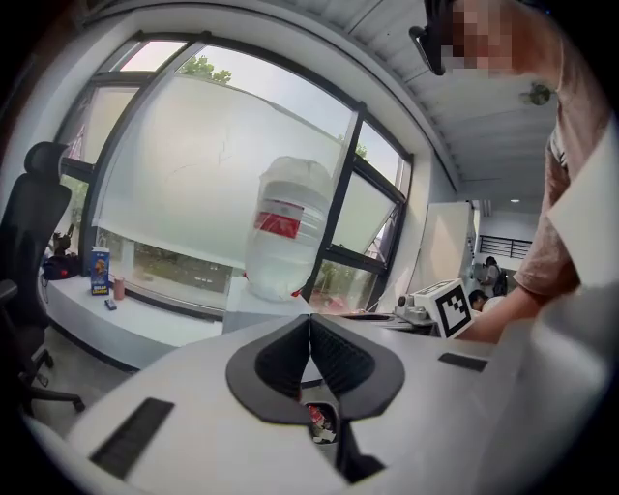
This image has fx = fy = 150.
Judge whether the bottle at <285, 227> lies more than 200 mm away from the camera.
Yes
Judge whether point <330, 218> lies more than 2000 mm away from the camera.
No
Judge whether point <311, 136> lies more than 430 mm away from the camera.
Yes
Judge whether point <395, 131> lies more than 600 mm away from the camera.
Yes
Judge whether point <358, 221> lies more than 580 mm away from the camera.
Yes
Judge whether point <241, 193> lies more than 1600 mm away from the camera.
No
